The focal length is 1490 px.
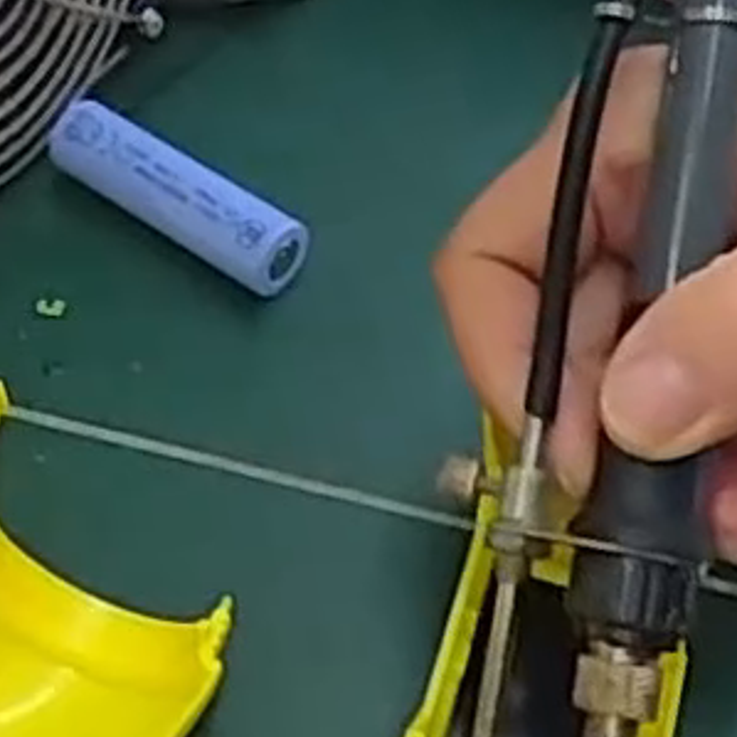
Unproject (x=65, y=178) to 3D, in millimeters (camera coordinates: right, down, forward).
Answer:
(-71, -44, 343)

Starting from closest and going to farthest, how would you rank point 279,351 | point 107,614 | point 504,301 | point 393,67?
point 504,301, point 107,614, point 279,351, point 393,67

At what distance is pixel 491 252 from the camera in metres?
0.252

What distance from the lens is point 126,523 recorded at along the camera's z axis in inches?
11.65

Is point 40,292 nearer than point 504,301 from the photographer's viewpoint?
No

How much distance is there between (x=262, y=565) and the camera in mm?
290

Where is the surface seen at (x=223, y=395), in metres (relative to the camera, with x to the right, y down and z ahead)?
(-0.031, 0.006, 0.314)

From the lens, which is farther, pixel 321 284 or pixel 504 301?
pixel 321 284

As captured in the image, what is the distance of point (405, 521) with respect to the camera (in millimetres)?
297

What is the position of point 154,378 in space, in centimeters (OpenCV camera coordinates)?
(-4.5, 0.2, 31.5)

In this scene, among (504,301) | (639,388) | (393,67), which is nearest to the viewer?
(639,388)

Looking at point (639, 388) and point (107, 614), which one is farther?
point (107, 614)

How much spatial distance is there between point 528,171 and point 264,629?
3.85 inches

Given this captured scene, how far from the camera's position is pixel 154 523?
29.5 cm

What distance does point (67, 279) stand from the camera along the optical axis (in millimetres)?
331

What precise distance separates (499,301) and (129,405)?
0.318 ft

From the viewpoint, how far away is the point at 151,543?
29.3 cm

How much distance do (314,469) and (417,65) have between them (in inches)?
5.06

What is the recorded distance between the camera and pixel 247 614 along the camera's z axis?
0.283 m

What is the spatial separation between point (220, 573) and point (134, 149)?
0.332 ft

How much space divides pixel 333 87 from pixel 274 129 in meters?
0.022

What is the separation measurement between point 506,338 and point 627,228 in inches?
1.19

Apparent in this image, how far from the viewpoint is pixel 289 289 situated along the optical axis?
1.081 feet
